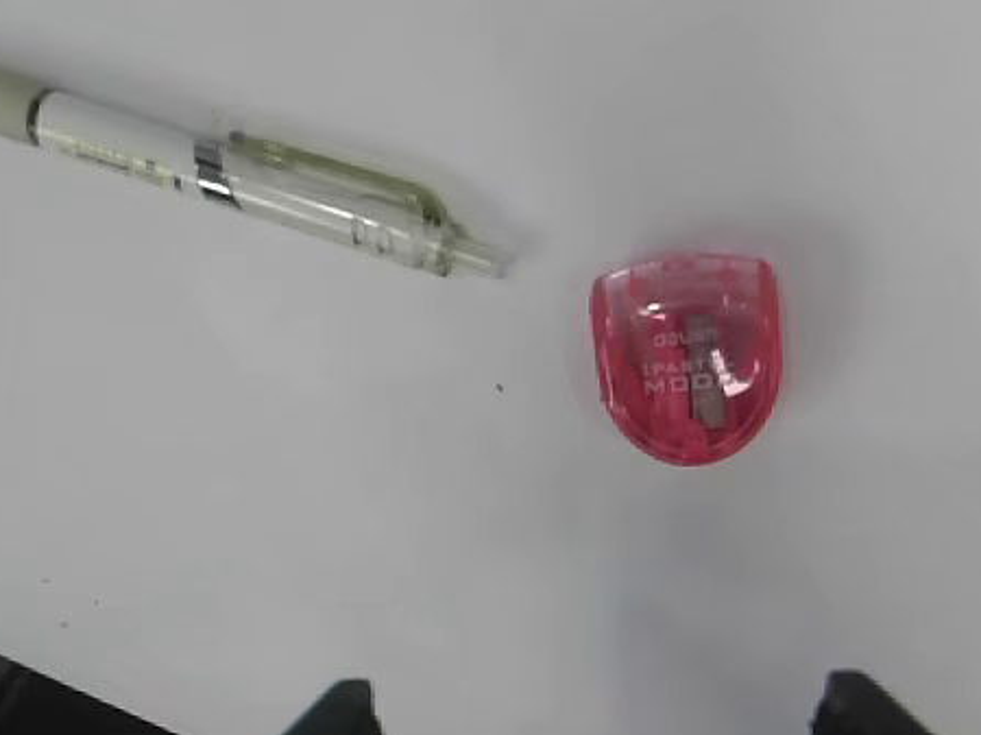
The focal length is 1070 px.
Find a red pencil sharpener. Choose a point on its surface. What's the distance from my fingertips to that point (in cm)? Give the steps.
Where the fingertips would meet: at (589, 706), depth ≈ 12.1 cm
Red pencil sharpener: at (689, 358), depth ≈ 20.8 cm
Ahead = object depth - fingertip depth = 20.8 - 12.1 = 8.7 cm
Right of the fingertips ≈ 1.9 cm
Down from the fingertips ≈ -4.9 cm
Distance = sqrt(ahead^2 + right^2 + down^2) = sqrt(8.7^2 + 1.9^2 + (-4.9)^2) = 10.2 cm
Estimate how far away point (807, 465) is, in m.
0.231
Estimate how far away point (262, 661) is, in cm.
25.9
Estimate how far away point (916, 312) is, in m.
0.219
